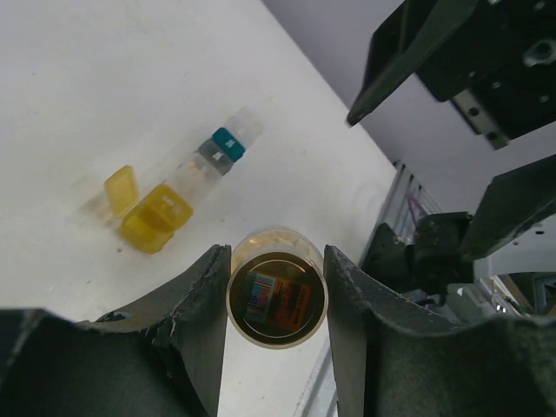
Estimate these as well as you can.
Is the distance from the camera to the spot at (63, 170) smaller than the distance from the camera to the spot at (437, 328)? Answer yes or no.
No.
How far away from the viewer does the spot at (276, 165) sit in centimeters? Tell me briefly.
Estimated at 46.4cm.
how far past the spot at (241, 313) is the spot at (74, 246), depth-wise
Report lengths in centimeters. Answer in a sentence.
That's about 14.3cm.
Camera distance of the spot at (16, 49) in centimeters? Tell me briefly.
Around 30.5cm.
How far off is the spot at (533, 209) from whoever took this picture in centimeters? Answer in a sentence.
It's 16.5cm away.
